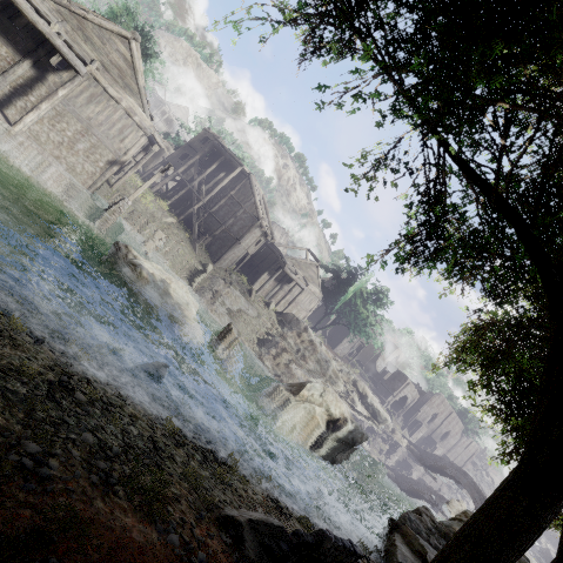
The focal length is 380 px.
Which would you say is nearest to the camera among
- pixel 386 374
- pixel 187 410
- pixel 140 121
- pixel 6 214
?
pixel 187 410

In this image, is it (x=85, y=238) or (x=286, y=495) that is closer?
(x=286, y=495)

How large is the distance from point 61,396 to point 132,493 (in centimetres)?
241

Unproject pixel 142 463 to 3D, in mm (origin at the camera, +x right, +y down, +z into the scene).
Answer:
(-2398, 3116, 6770)

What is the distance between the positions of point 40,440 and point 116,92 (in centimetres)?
2330

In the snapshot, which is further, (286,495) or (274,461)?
(274,461)

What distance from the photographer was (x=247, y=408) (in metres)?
20.1

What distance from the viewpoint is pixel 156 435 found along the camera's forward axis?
847cm

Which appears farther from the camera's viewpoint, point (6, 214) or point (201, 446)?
point (6, 214)

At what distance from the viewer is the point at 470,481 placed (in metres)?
53.1

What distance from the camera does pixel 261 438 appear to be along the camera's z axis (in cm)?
1805

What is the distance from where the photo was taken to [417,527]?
1754 centimetres

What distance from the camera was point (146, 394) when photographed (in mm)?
10506

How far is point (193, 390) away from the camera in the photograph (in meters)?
14.9

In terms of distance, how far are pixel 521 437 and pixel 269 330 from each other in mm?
31525

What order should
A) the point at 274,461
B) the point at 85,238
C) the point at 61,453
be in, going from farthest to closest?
the point at 85,238, the point at 274,461, the point at 61,453

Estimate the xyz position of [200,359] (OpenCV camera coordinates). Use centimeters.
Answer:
(-418, 391, 1974)

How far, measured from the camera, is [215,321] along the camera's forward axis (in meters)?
28.7

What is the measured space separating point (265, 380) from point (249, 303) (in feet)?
52.9

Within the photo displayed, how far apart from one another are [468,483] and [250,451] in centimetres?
5149

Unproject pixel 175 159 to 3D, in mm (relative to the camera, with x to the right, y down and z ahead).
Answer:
(-11305, -13153, 39314)

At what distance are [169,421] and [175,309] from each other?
30.8 ft

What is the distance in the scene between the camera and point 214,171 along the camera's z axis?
40741 millimetres
